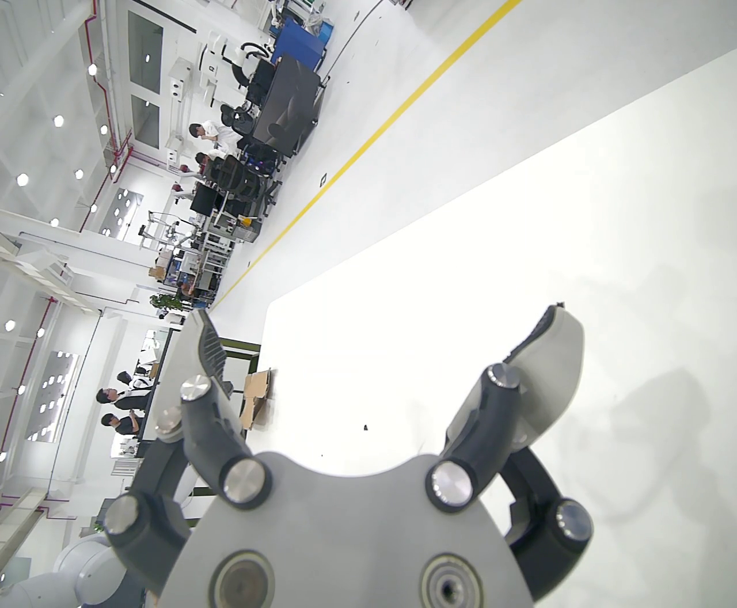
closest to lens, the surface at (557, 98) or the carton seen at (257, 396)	The carton seen at (257, 396).
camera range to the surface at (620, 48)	74.7 centimetres.
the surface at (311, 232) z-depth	223.7 centimetres.
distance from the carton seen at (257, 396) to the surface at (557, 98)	136.9 centimetres.
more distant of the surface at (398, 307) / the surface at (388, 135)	The surface at (388, 135).
